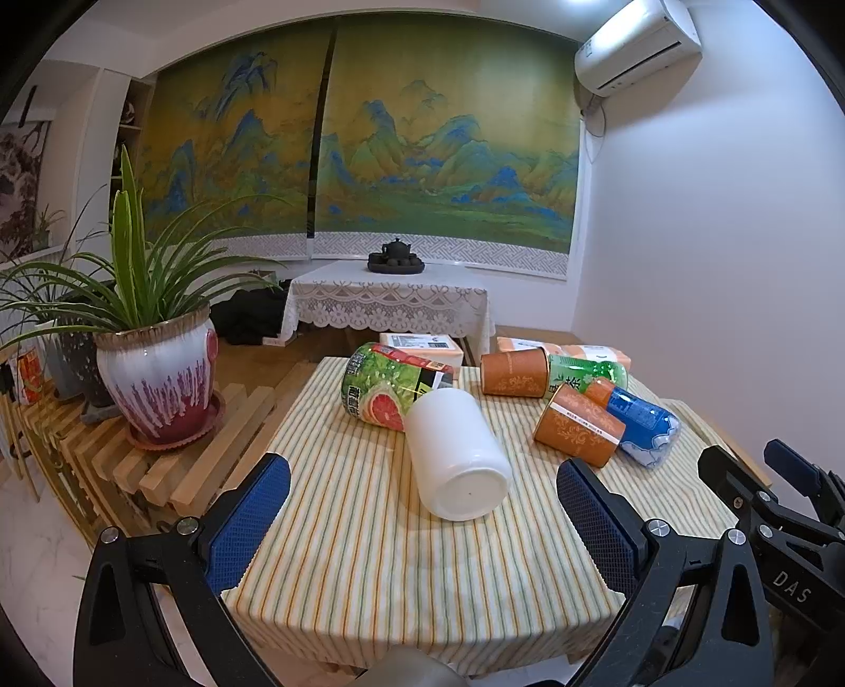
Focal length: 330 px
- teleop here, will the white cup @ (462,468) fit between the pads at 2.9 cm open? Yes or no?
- No
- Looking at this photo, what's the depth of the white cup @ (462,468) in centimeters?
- 20.9 cm
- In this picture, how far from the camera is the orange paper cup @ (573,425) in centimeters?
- 29.5 cm
